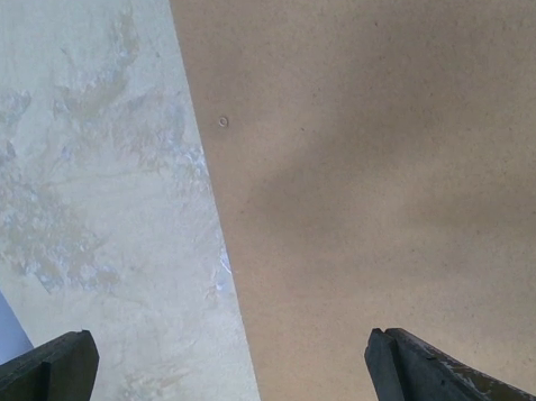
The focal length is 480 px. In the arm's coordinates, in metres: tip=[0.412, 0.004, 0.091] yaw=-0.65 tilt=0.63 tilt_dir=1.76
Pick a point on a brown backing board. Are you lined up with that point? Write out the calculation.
Brown backing board: at (466, 152)
Going straight down, the gripper lands at: (320, 257)
Gap right in the image ≈ 0.050 m
Gap up in the image ≈ 0.050 m
Image right, in the arm's axes = (cos(yaw), sin(yaw)) = (cos(-0.65), sin(-0.65)) = (0.796, -0.605)
Image up, in the arm's axes = (-sin(yaw), cos(yaw)) = (0.605, 0.796)
Move = gap right * image right + gap up * image up = 0.050 * (0.796, -0.605) + 0.050 * (0.605, 0.796) = (0.070, 0.010) m
New position = tip + move = (0.412, 0.004) + (0.070, 0.010) = (0.482, 0.014) m
Distance to move = sqrt(0.070^2 + 0.010^2) = 0.071 m
Lined up (within 0.02 m)? 0.071 >= 0.02, so no
